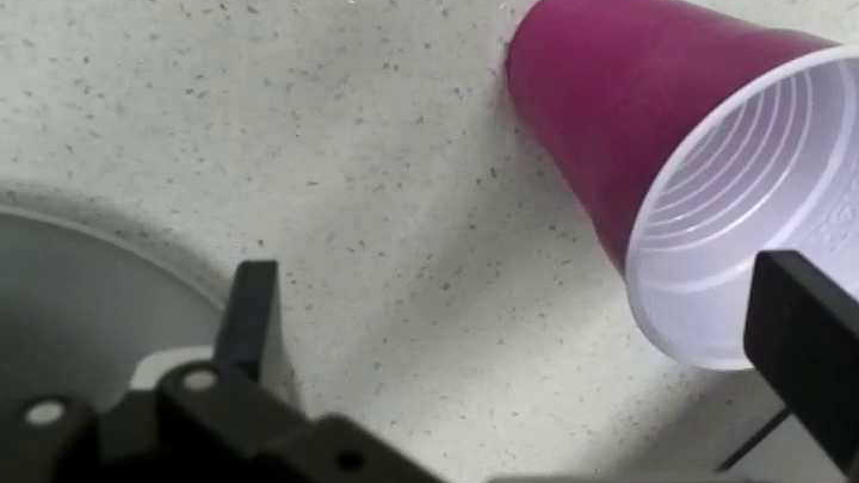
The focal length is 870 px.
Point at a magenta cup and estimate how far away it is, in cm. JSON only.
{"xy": [743, 137], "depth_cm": 26.5}
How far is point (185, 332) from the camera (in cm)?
32.2
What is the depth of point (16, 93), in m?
0.272
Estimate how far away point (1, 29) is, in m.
0.261
